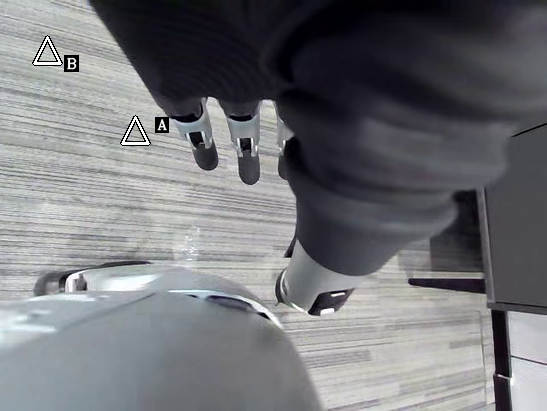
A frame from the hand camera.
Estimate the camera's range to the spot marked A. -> 53.4 centimeters
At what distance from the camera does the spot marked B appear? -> 48.4 centimeters
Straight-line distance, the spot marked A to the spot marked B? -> 20.5 centimeters
